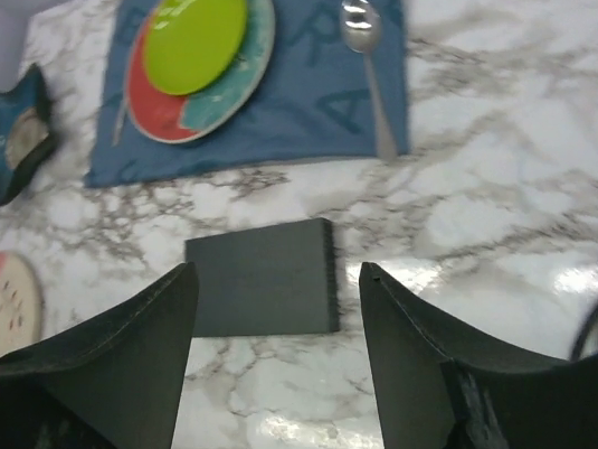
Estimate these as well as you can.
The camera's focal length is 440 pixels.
<question>How far off is the surface at <402, 139> from whoever took this picture? Answer in mm.</question>
<answer>383</answer>
<question>distance from camera to the surface at <2, 365>? Answer in mm.</question>
<answer>70</answer>
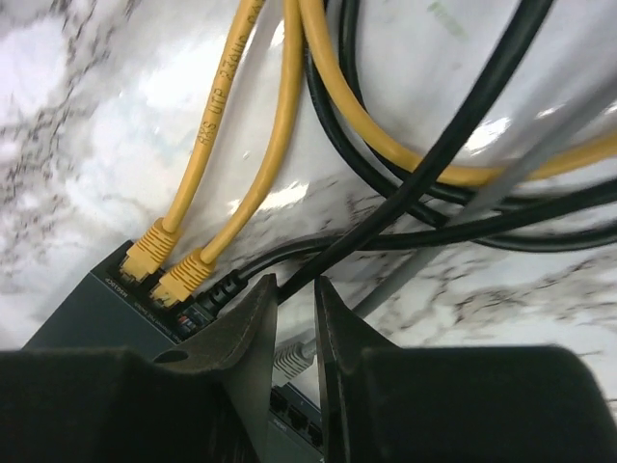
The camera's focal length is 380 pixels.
<question>How far off is the surface at <160, 316> from whoever took this picture? Answer in mm.</question>
<answer>159</answer>
<question>distance from camera to the surface at <104, 286>? Answer in mm.</question>
<answer>154</answer>
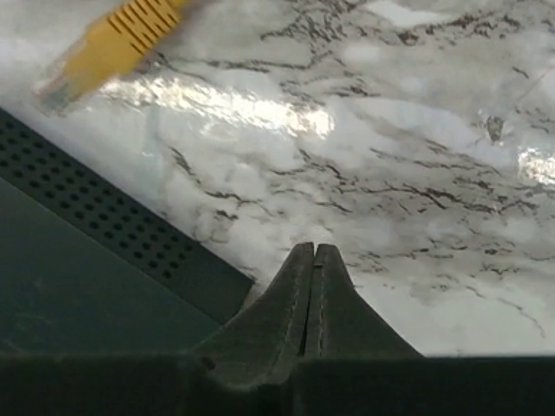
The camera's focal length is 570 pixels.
<question>How far off is the surface at <528, 344> from whoever took this picture? Answer in mm.</question>
<answer>171</answer>
<question>distance from camera to the surface at <221, 320>? Answer in mm.</question>
<answer>167</answer>
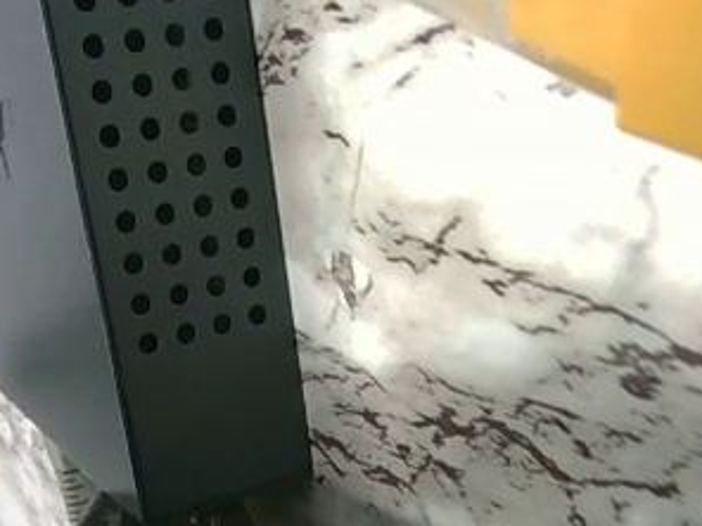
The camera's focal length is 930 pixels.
<question>How far off is the surface at <364, 221> from whoever took this picture? Answer in mm.</question>
<answer>104</answer>
<question>distance from camera to the surface at <138, 214>? Answer in mm.</question>
<answer>109</answer>
